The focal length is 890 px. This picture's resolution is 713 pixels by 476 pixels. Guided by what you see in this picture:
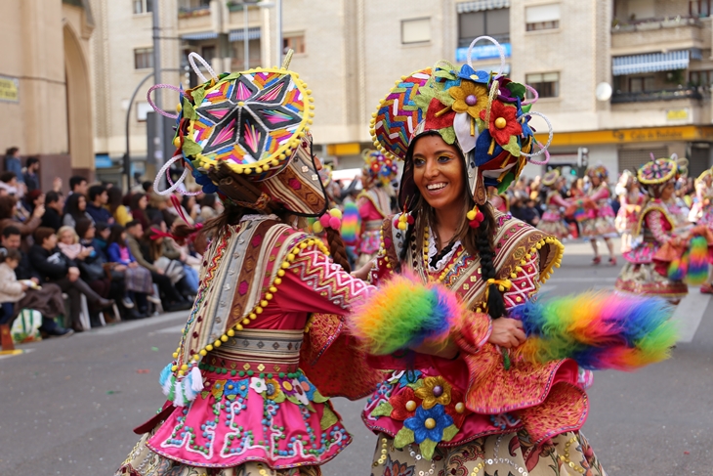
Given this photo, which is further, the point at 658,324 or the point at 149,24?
the point at 149,24

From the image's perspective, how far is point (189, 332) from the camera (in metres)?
3.21

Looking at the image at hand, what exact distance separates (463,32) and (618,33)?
21.5 ft

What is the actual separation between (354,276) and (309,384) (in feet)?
1.51

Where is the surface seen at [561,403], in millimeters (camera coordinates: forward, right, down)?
(3127, 720, 581)

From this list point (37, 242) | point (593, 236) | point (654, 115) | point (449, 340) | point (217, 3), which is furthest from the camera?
point (217, 3)

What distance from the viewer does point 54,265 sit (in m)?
10.5

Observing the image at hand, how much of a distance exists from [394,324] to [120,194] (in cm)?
1118

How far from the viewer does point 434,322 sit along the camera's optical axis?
9.12 feet

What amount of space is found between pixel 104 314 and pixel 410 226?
8.96 metres

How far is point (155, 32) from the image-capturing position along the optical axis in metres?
16.8

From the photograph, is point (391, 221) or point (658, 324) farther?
point (391, 221)

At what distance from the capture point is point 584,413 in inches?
122

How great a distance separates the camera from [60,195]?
11.9m

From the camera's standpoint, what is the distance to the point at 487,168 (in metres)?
3.33

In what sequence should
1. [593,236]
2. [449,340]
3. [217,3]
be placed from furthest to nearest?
[217,3]
[593,236]
[449,340]

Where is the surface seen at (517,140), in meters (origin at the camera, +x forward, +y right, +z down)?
(3.25, 0.59, -0.36)

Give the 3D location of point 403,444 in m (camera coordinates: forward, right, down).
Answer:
(3.18, 0.17, 0.74)

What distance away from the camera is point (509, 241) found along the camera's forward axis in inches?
129

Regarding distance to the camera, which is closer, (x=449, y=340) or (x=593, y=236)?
(x=449, y=340)

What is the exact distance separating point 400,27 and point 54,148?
81.8 feet

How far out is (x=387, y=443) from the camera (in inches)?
132

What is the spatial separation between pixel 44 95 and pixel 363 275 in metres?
13.4
